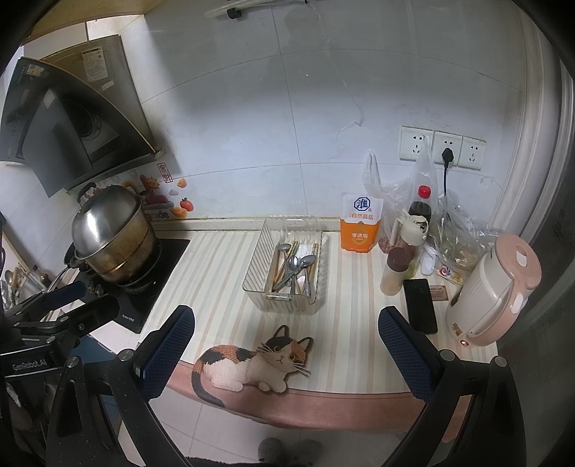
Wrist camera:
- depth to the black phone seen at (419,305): 46.4 cm
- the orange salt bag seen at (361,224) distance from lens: 56.5 cm
